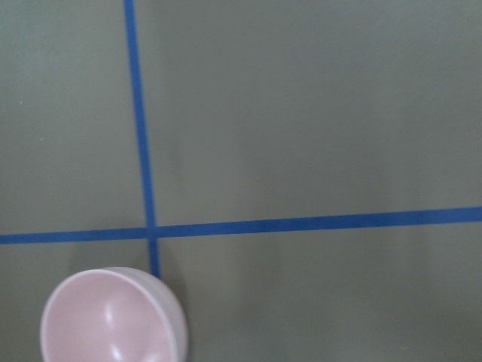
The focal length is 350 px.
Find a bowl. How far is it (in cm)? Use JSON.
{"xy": [109, 314], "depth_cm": 30.6}
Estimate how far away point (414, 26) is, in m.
0.238
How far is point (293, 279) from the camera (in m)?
0.272
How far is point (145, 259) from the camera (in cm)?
30.9
